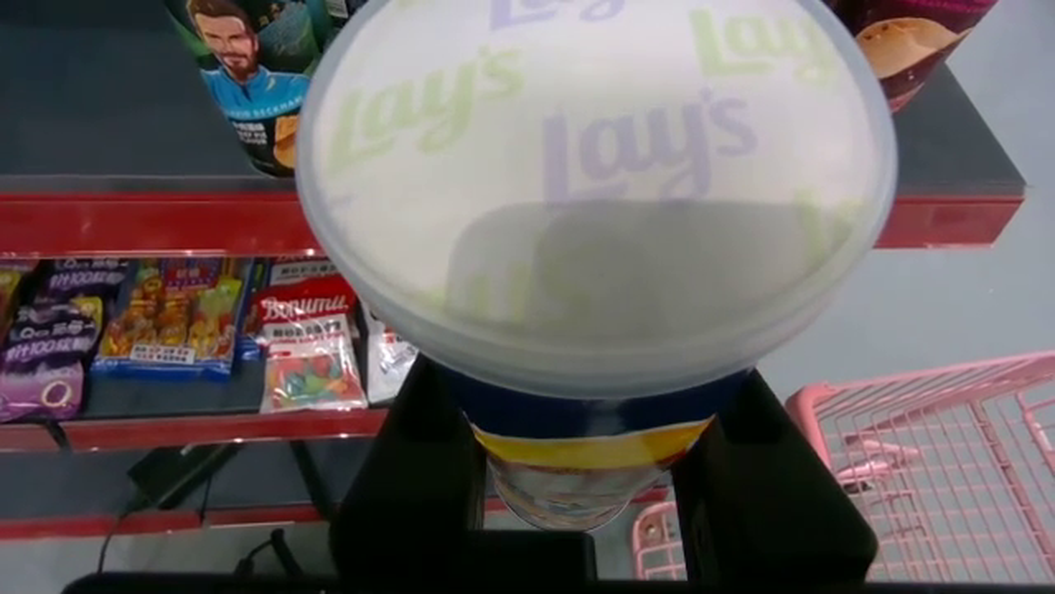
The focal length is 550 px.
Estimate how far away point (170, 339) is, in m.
0.674
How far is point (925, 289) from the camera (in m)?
1.445
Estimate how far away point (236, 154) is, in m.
0.326
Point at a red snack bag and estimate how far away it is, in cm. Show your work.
Pixel: (305, 311)
Edge pixels: (306, 282), (314, 408)
Span in the image = sqrt((314 - 306)**2 + (408 - 282)**2) = 126 px
Physical span ~ 16.4 cm
Distance from the camera = focal length * physical span / span in the image = 550 * 16.4 / 126 = 71.6 cm
